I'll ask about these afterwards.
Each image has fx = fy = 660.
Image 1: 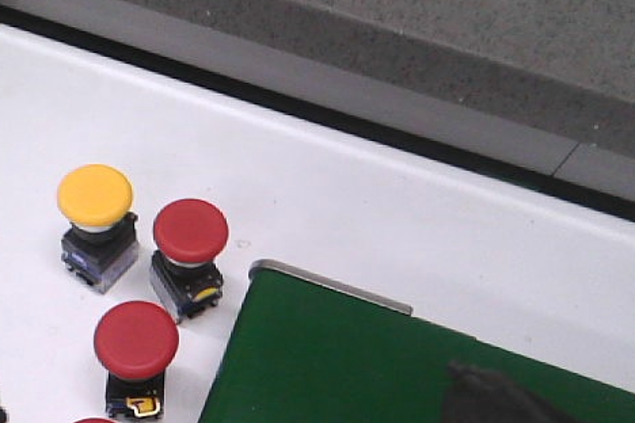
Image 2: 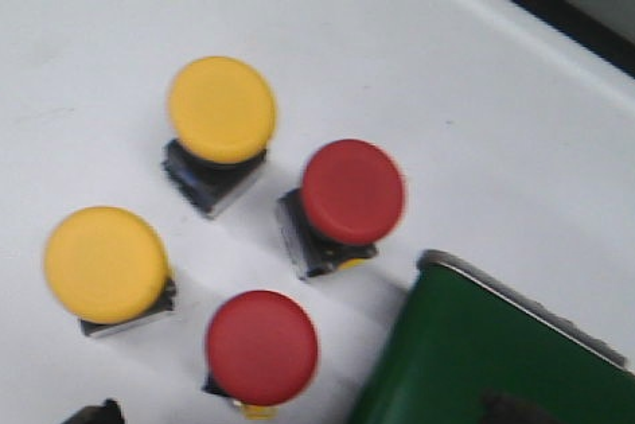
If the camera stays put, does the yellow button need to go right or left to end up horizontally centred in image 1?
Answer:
right
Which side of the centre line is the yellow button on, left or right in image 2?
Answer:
left
